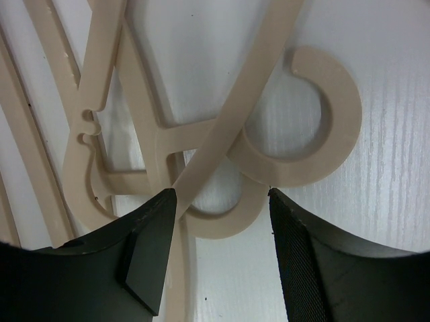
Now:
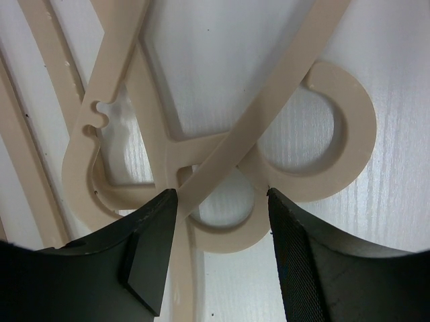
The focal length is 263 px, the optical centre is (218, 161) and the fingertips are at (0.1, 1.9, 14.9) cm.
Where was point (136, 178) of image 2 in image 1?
[129, 163]
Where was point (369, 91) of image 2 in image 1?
[352, 74]
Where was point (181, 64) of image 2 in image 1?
[169, 49]
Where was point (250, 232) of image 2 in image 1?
[242, 216]
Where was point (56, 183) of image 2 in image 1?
[58, 170]
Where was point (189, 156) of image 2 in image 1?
[177, 143]
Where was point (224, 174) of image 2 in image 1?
[214, 165]
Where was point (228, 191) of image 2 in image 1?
[218, 178]
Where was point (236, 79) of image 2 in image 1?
[220, 64]
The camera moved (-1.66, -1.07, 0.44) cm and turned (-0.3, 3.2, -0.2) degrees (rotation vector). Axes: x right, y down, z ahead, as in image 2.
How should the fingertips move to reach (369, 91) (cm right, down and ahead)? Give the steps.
Match in image 1: (352, 74)
Lens distortion: small
Without the rotation = (352, 74) rotated by (0.3, -3.2, 0.2) degrees = (334, 75)
Shift in x = 334 - 369 = -35 px
Pixels from centre = 334 - 218 = 116 px
Depth = (focal length · move right - pixels from centre · move ahead) / shift = (263 · (-1.66) - 116 · 0.44) / (-35) = (-436.58 - 51.04) / (-35) = -487.62 / (-35) = 13.9 cm
Right of the camera = (x - centre x) · depth / focal length = (369 - 218) · 13.9 / 263 = 8.0 cm
Down from the camera = (y - centre y) · depth / focal length = (91 - 161) · 13.9 / 263 = -3.7 cm
Offset = (right, down, depth) - fingertips = (8.0, -3.7, 13.9) - (0.1, 1.9, 14.9) = (7.9, -5.6, -1.0) cm
Between the fingers? no
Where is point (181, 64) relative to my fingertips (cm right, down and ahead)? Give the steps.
Match in image 1: (169, 49)
Lens distortion: small
Without the rotation = (169, 49) rotated by (0.3, -3.2, 0.2) degrees = (154, 46)
Shift in x = 154 - 181 = -27 px
Pixels from centre = 154 - 218 = -64 px
Depth = (focal length · move right - pixels from centre · move ahead) / shift = (263 · (-1.66) - (-64) · 0.44) / (-27) = (-436.58 - (-28.16)) / (-27) = -408.42 / (-27) = 15.1 cm
Right of the camera = (x - centre x) · depth / focal length = (181 - 218) · 15.1 / 263 = -2.1 cm
Down from the camera = (y - centre y) · depth / focal length = (64 - 161) · 15.1 / 263 = -5.6 cm
Offset = (right, down, depth) - fingertips = (-2.1, -5.6, 15.1) - (0.1, 1.9, 14.9) = (-2.2, -7.5, 0.2) cm
Between the fingers? no
